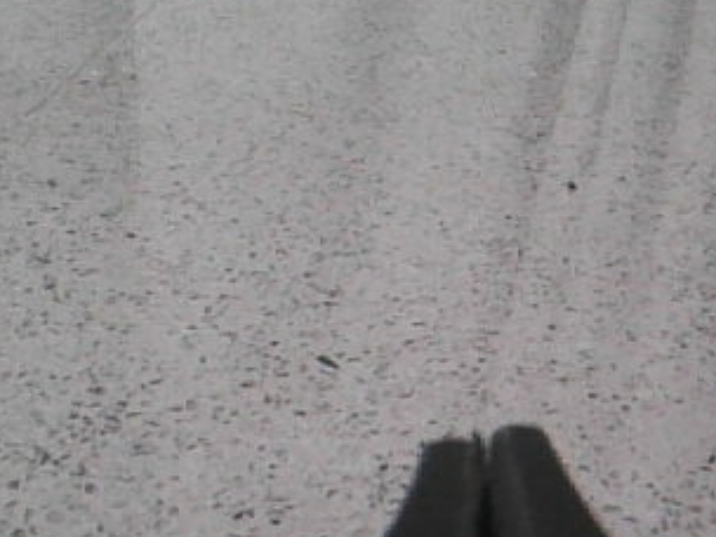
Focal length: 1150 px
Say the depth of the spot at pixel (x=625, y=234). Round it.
33 cm.
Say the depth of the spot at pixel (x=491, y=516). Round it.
9 cm.
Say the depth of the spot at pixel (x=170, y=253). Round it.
32 cm.
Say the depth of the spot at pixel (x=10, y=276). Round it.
31 cm.
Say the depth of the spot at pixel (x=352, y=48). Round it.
46 cm.
